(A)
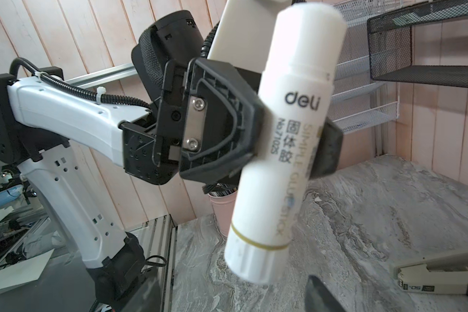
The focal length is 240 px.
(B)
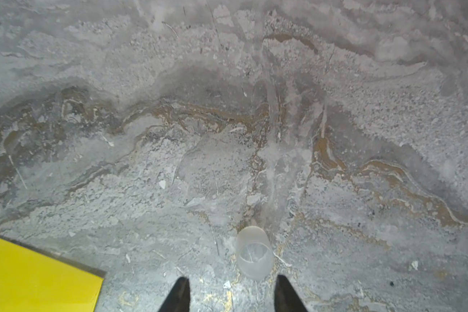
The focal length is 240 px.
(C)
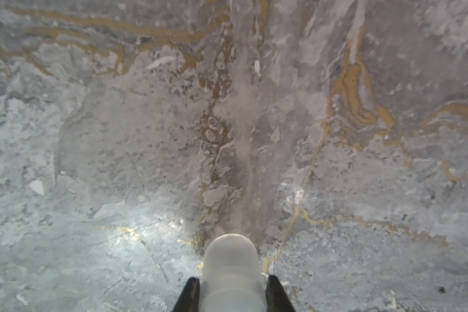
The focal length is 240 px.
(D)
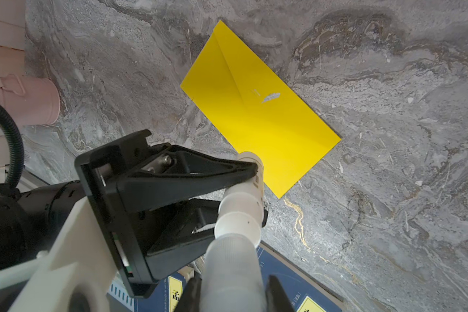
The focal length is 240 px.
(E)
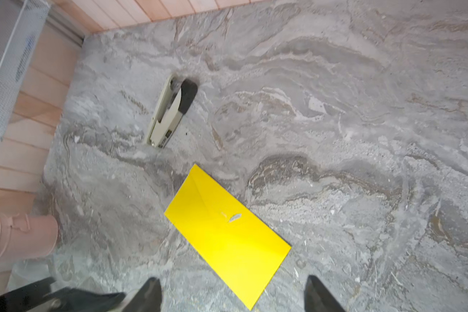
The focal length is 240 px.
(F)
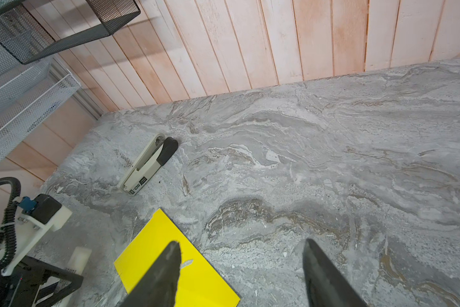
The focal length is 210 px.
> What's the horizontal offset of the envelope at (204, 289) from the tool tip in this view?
Left 4.7 centimeters.
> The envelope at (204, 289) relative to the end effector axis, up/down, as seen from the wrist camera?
Down 23.4 centimeters.
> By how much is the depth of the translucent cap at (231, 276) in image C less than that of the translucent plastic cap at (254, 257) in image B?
9.9 centimeters.
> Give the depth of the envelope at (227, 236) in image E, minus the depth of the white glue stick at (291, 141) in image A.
33.0 centimeters.
